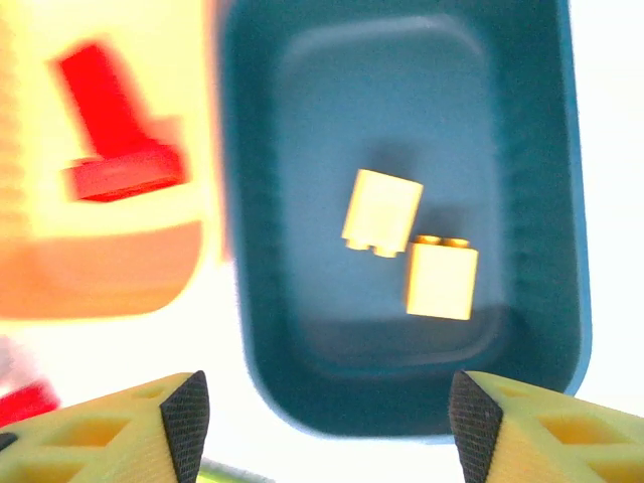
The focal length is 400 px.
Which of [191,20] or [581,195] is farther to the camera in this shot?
[191,20]

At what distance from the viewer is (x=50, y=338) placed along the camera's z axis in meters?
0.272

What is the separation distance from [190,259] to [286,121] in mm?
108

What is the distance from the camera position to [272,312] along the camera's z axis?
22.7 cm

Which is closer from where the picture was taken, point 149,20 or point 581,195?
point 581,195

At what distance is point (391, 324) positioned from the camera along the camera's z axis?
247mm

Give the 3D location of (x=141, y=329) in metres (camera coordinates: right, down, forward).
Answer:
(-0.124, 0.057, 0.266)

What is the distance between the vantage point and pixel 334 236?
250 millimetres

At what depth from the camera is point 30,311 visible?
222 mm

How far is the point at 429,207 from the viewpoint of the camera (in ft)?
0.804

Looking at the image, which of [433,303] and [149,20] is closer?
[433,303]

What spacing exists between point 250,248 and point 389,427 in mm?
114

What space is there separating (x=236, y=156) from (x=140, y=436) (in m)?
0.154

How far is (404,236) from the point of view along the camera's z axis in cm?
21.4

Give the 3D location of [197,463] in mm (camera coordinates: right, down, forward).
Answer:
(-28, 49, 87)

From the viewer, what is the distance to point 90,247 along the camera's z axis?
0.868ft

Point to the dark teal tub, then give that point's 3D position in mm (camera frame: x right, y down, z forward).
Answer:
(403, 403), at (44, 86, 215)

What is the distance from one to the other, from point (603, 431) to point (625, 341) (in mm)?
224
